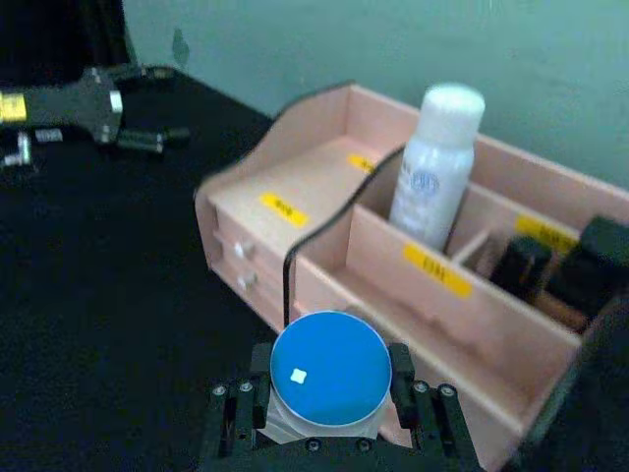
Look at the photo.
1. Which is farther from the spot the photo was taken from, the watermelon frost jar near x=329, y=367 or the surface at x=381, y=185?
[a] the watermelon frost jar near x=329, y=367
[b] the surface at x=381, y=185
b
2. need distance the watermelon frost jar near x=329, y=367 to the surface at x=516, y=251
[a] 0.318 meters
[b] 0.146 meters
[c] 0.693 meters
b
3. The surface at x=100, y=447 or the surface at x=118, y=48: which one is nearer the camera?
[a] the surface at x=118, y=48
[b] the surface at x=100, y=447
b
4. how far apart the surface at x=118, y=48 and the surface at x=71, y=367
[a] 0.577 meters
[b] 0.812 meters
[c] 1.606 meters
[d] 1.142 meters
b
5. Which one is closer up, the surface at x=71, y=367 or the surface at x=389, y=91?
[a] the surface at x=71, y=367
[b] the surface at x=389, y=91
a
6. How far is the surface at x=516, y=251 from me, looking through this camera?
[a] 0.230 meters
[b] 0.324 meters
a
